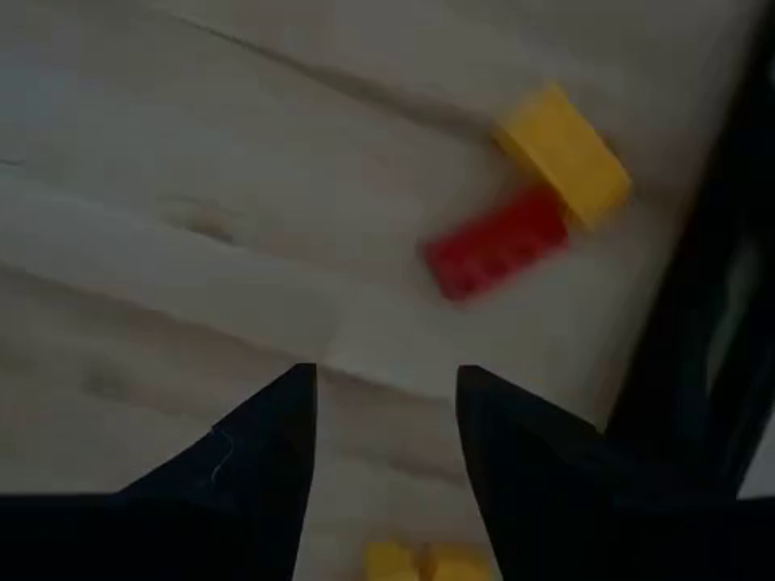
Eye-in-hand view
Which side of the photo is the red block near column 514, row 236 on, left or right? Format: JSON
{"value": "right"}

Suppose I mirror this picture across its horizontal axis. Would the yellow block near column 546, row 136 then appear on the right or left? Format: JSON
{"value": "right"}

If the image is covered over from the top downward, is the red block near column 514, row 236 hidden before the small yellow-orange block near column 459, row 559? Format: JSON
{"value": "yes"}

